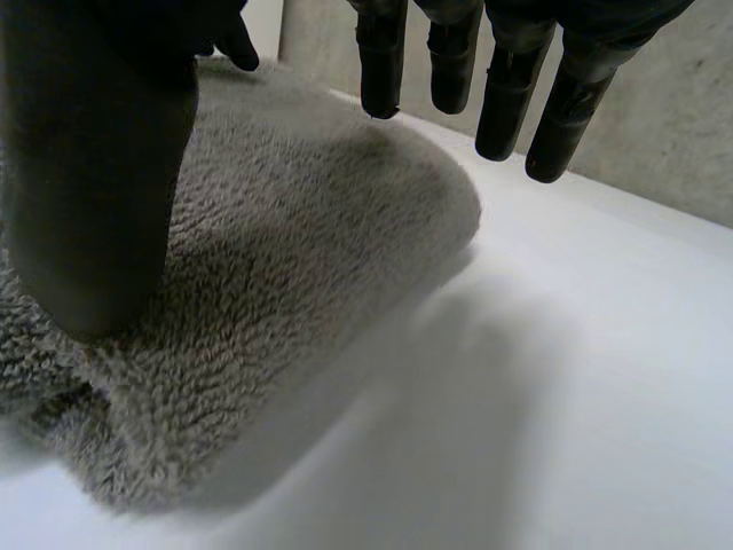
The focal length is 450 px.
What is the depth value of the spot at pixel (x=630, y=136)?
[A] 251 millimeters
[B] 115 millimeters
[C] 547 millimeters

C

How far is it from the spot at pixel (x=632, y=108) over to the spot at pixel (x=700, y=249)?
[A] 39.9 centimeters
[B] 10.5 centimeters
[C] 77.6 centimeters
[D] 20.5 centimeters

D

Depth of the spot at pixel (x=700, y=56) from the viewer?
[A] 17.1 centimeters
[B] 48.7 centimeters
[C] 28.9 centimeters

B

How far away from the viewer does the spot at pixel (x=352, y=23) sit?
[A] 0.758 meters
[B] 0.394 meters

A

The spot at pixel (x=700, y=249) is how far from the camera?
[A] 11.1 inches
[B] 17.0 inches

B

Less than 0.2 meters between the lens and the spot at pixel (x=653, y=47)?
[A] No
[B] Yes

A

